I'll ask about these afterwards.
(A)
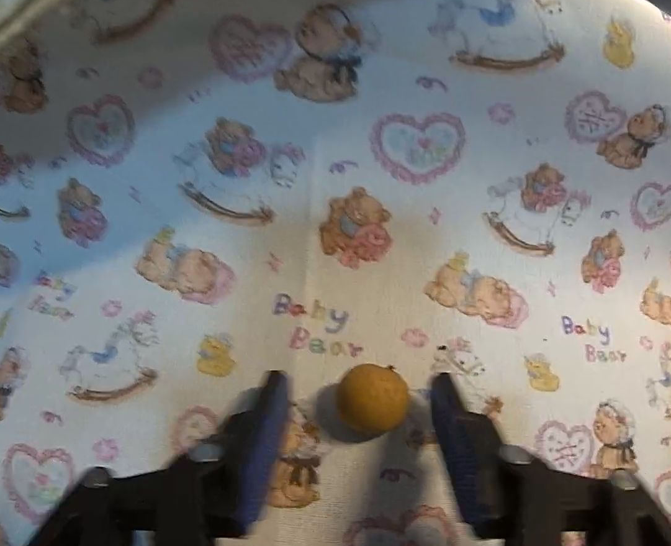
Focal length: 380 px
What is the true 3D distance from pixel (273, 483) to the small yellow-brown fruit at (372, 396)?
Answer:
4.3 cm
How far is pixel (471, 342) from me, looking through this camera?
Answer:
14.8 cm
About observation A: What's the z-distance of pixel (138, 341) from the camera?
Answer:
13.9 cm
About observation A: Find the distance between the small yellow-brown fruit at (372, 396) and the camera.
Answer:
11.1 cm
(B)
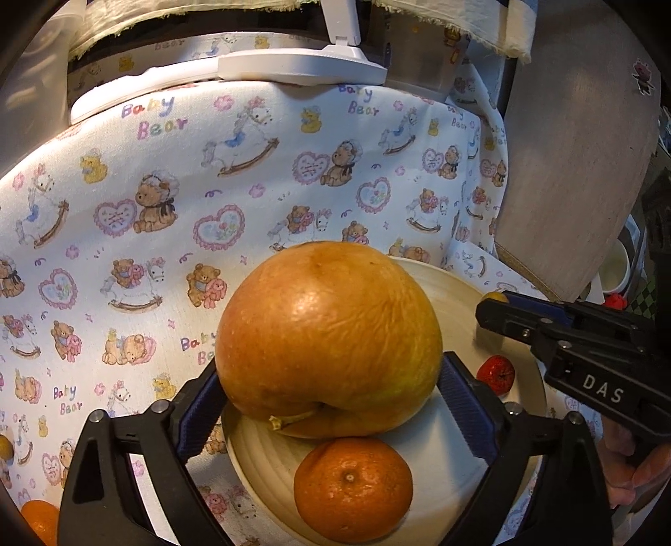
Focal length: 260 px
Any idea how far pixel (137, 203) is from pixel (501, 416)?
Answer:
19.1 cm
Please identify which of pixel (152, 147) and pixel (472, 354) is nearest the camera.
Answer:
Pixel (152, 147)
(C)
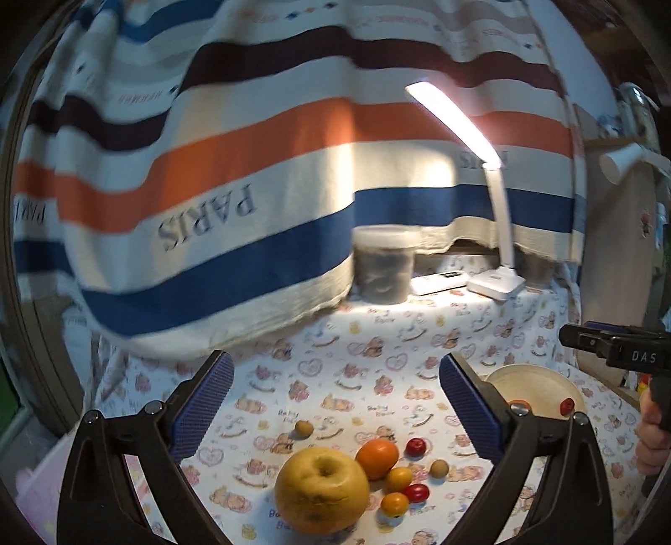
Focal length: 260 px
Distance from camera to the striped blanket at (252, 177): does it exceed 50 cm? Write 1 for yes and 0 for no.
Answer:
0
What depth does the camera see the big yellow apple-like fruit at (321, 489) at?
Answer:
15.4 cm
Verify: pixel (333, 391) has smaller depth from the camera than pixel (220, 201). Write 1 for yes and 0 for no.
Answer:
0
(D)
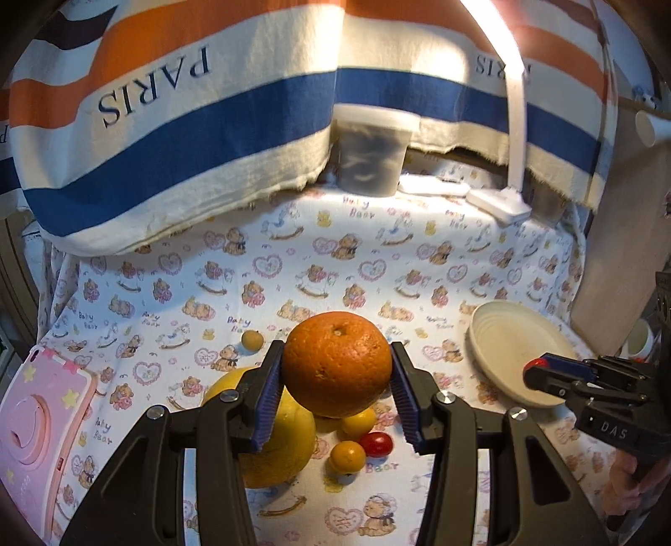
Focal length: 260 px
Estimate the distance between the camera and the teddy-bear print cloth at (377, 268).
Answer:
33.0 cm
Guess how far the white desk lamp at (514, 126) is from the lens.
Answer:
24.7 cm
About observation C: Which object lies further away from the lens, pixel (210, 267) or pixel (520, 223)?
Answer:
Pixel (520, 223)
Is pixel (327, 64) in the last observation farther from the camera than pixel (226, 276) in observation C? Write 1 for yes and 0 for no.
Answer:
0
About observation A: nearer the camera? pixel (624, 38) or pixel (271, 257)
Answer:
Pixel (624, 38)
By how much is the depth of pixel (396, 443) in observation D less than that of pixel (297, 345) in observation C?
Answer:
15.8 cm
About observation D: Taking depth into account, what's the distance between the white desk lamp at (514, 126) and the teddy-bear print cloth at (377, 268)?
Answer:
29.5 cm
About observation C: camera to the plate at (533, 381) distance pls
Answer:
32.6 cm
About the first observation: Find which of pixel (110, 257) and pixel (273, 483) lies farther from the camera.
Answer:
Pixel (110, 257)
